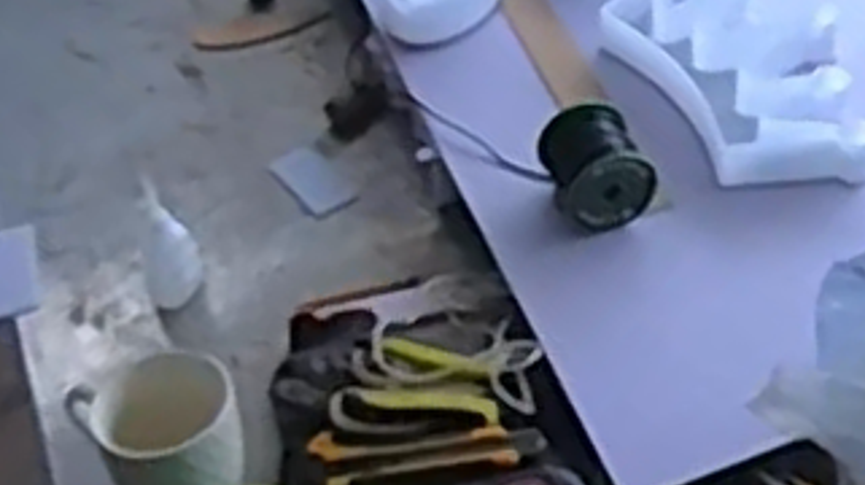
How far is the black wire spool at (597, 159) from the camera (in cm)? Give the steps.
Edges: (559, 111), (630, 223)
Actual span: about 9.6 cm
Span in pixels = sqrt((630 - 559)^2 + (223 - 111)^2) = 133 px
Focal length: about 1590 px
Depth = focal length * actual span / span in pixels = 1590 * 9.6 / 133 = 114.8 cm
